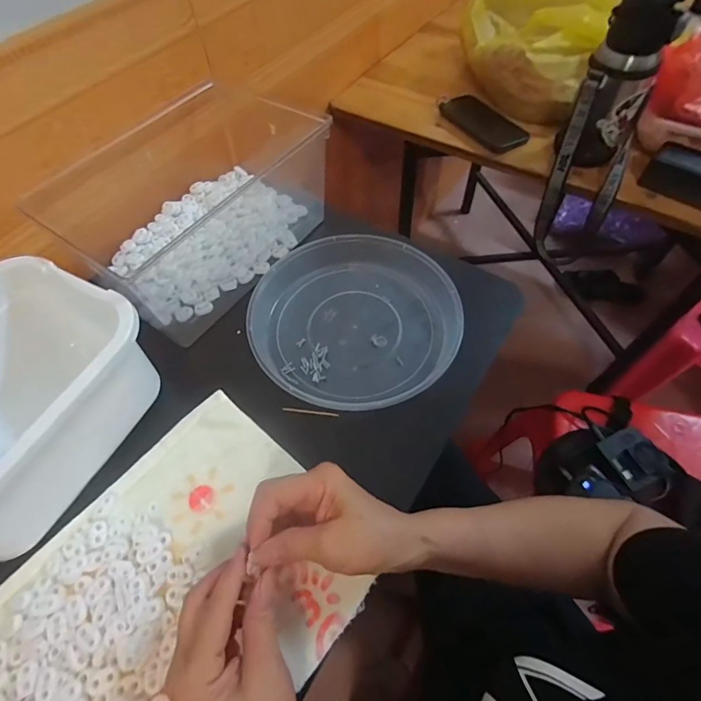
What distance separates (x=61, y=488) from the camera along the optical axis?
38.2 centimetres

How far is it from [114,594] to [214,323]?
0.29m

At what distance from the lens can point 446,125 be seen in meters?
0.75

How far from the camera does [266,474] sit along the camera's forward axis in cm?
40.2

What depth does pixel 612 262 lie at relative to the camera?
1.59 meters

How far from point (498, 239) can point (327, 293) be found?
4.186 ft

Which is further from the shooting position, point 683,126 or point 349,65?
point 349,65

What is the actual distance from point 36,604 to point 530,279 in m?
1.46

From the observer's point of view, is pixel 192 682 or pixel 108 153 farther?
pixel 108 153

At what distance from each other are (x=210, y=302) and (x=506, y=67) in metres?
0.64

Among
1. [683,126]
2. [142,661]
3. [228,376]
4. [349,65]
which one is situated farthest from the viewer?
[349,65]

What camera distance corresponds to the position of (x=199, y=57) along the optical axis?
529mm

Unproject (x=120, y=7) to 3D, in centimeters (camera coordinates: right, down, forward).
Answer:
(-24.7, -36.8, 42.3)

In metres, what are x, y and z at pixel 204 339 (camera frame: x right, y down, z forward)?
(-0.180, -0.014, 0.502)

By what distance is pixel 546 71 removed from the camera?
0.67 m

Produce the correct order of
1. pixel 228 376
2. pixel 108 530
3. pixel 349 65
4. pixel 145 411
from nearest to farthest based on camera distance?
1. pixel 108 530
2. pixel 145 411
3. pixel 228 376
4. pixel 349 65

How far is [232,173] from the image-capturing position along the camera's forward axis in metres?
0.62

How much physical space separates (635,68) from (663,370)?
2.652 ft

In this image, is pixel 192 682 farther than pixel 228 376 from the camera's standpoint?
No

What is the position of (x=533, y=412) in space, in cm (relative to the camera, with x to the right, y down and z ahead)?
(33.9, 11.4, 78.6)

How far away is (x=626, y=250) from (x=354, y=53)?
1.23m

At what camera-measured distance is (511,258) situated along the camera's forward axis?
56.92 inches

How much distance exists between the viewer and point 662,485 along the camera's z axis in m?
0.63
